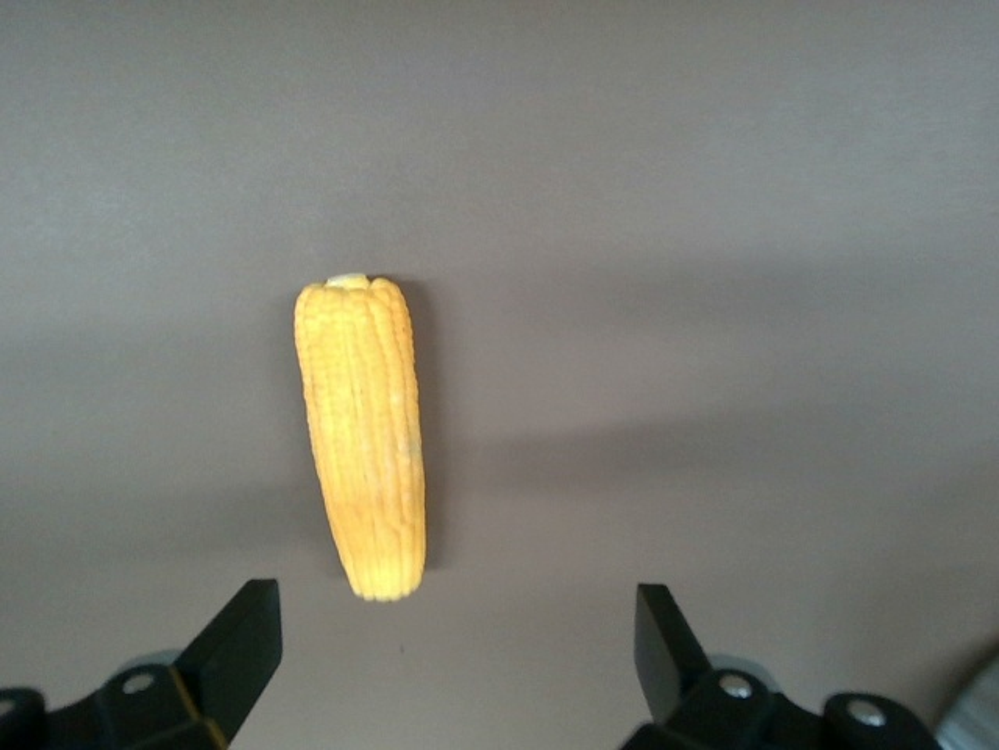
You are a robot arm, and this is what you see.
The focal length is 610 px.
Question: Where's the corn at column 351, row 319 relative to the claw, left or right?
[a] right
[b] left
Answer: b

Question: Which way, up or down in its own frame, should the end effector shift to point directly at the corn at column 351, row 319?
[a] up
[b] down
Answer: a

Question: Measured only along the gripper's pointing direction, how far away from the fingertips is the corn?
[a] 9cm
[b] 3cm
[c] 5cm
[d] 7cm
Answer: a

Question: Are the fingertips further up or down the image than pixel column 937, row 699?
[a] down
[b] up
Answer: b

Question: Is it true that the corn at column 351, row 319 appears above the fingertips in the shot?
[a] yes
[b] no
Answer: a

